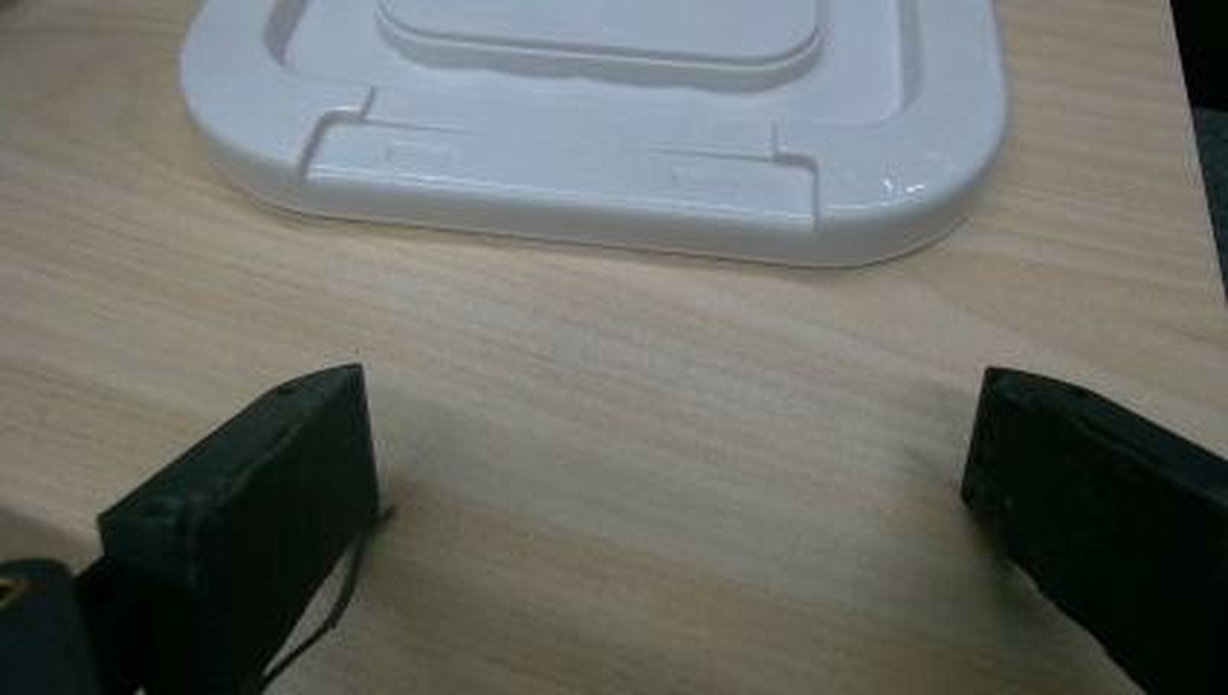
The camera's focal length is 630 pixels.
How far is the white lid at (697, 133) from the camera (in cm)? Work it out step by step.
Real span ≈ 14.9 cm
Endpoints: (204, 133), (1003, 133)
Apparent span = 1003 − 204 = 799 px
Depth = focal length × real span ÷ apparent span = 630 × 14.9 ÷ 799 = 11.7 cm
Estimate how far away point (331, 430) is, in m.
0.073
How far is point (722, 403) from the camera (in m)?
0.105
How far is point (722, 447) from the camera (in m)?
0.102
